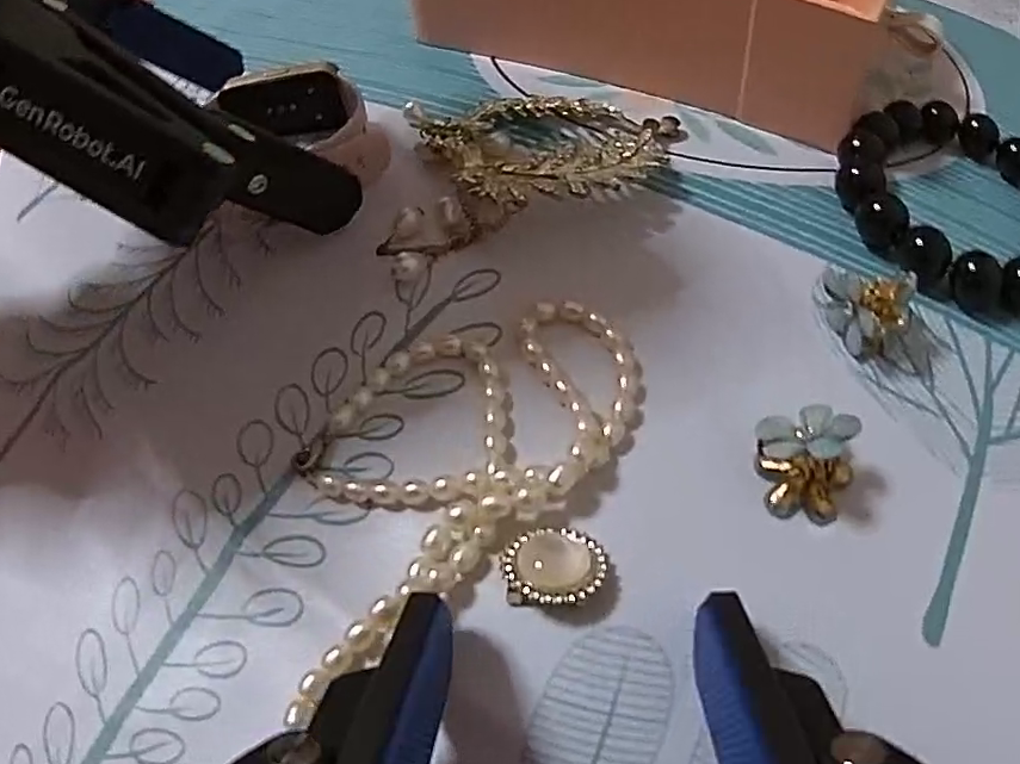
What's the actual width across the round pendant? Reply in plain English.
That'd be about 0.8 inches.

I need to know which is nearer the camera, the round pendant or the pink box. Reply in plain English.
Pretty sure it's the round pendant.

